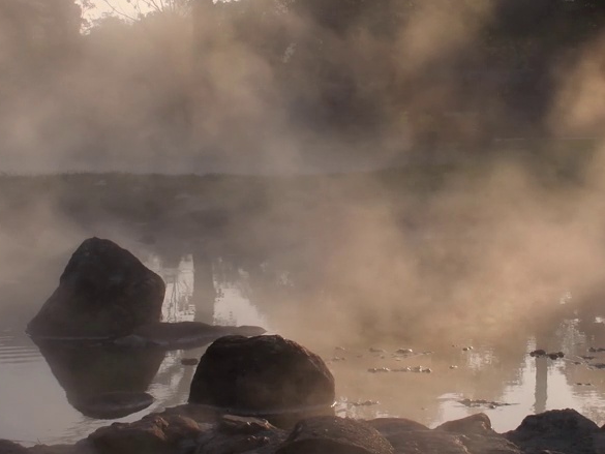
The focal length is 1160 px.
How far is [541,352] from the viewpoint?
29.4ft

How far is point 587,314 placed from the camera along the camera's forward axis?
35.1 feet

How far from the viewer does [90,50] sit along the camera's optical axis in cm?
3057

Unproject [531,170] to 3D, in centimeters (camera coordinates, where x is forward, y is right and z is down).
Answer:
(2134, 427, -106)

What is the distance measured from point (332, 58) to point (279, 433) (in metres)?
20.7

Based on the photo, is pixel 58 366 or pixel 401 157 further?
pixel 401 157

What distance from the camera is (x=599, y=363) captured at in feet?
28.4

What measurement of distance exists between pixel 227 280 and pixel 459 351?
4758 millimetres

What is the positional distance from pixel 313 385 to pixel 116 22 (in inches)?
1311

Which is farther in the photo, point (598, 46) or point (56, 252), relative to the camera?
point (598, 46)

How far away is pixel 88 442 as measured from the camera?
21.4 ft

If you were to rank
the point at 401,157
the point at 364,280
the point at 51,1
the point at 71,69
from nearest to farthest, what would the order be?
the point at 364,280, the point at 401,157, the point at 71,69, the point at 51,1

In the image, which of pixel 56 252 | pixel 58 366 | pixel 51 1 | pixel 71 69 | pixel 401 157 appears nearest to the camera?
pixel 58 366

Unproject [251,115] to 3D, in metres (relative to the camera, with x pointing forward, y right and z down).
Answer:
(24.78, -1.08, -2.39)

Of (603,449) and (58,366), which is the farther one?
(58,366)

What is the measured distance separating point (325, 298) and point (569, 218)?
757cm

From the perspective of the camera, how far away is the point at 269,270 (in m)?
14.0

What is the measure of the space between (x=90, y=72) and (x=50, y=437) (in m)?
22.0

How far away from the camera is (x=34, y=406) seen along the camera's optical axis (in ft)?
25.2

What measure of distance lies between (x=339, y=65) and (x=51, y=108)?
6.61m

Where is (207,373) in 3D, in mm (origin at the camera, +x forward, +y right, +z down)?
(7616, -613, 952)

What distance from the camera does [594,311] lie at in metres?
10.9

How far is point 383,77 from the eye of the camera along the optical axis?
2655 cm
